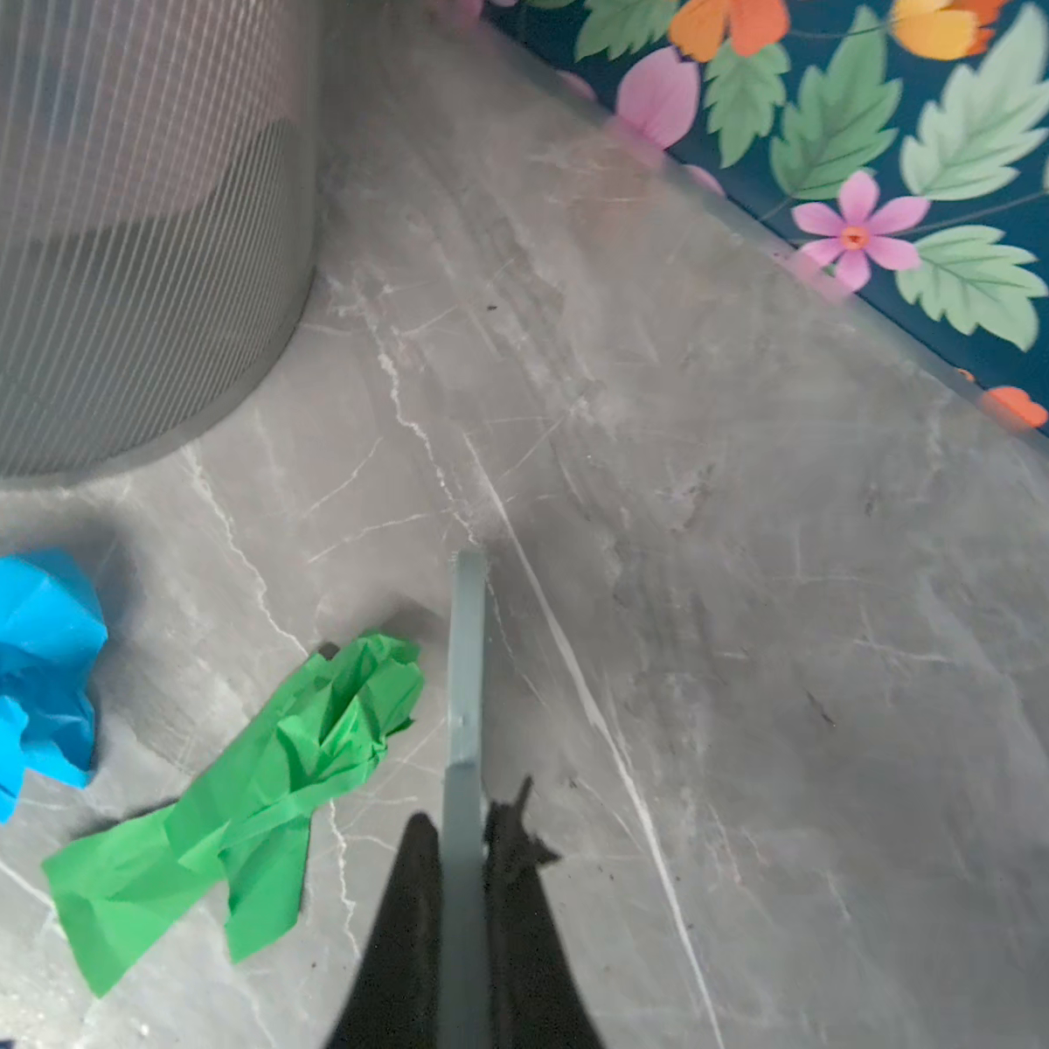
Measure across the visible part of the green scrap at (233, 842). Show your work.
True span ~ 13.1 cm
Opposite edges: (77, 963), (414, 705)
Span in pixels = sqrt((414 - 77)**2 + (963 - 705)**2) = 424 px
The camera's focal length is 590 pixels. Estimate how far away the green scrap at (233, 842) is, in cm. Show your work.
Depth = focal length * true span / span in pixels = 590 * 13.1 / 424 = 18.2 cm
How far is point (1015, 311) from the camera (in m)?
0.292
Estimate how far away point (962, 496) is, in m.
0.289
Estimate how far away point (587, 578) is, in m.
0.245
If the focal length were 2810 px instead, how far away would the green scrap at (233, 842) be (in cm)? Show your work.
Depth = focal length * true span / span in pixels = 2810 * 13.1 / 424 = 86.8 cm
